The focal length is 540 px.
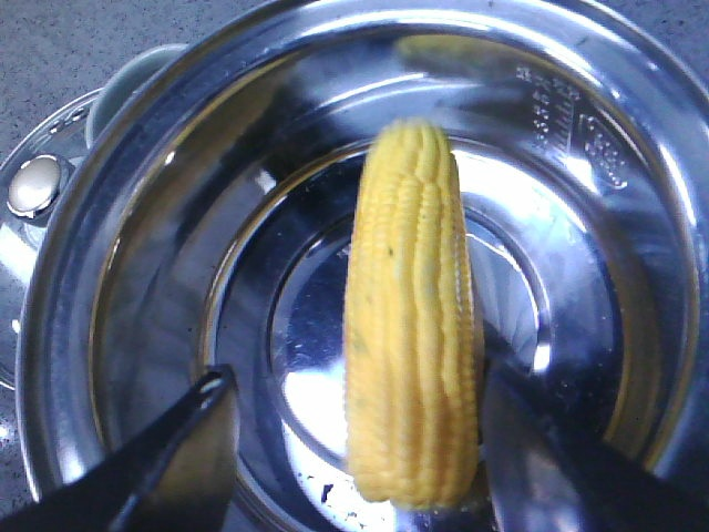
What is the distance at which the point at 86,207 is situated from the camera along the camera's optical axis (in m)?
0.21

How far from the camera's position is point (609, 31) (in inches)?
6.57

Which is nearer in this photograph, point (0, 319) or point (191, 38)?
point (0, 319)

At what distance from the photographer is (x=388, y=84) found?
0.23 metres

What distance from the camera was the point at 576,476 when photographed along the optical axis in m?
0.07

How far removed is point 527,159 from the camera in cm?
21.8

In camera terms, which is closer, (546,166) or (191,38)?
(546,166)

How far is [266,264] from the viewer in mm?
260

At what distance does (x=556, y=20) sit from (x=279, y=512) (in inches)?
8.03

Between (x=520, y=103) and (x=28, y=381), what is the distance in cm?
19.8

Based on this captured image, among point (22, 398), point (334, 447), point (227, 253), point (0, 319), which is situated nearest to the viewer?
point (22, 398)

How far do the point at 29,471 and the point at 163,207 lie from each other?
10.5 centimetres

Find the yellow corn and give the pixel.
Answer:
[412, 311]

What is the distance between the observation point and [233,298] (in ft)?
0.83

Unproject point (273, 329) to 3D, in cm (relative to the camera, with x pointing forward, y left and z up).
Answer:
(25.5, 4.0, -3.5)

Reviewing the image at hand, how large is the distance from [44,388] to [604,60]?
0.21 m

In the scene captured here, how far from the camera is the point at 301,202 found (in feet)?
0.86

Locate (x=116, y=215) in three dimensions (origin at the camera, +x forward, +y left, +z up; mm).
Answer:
(212, 94, 15)
